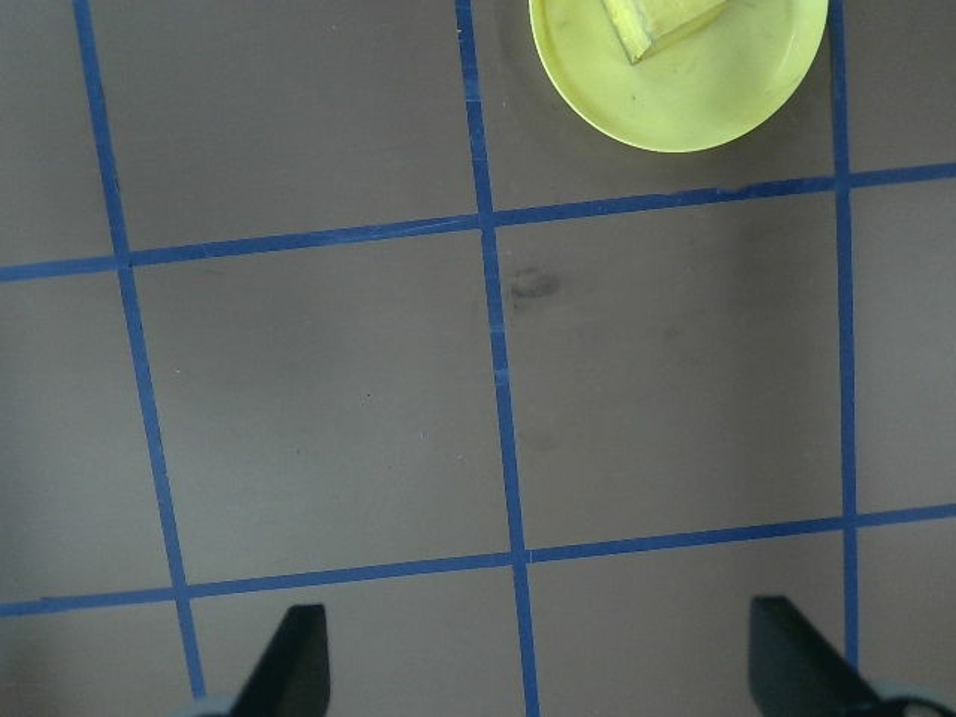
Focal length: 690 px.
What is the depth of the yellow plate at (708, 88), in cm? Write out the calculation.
Real span: about 16.1 cm
Edges: (548, 76), (804, 76)
Apparent span = 804 - 548 = 256 px
Depth = focal length * real span / apparent span = 690 * 16.1 / 256 = 43.4 cm
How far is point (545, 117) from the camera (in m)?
0.45
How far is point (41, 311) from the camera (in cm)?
46.8
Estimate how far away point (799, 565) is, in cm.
50.3
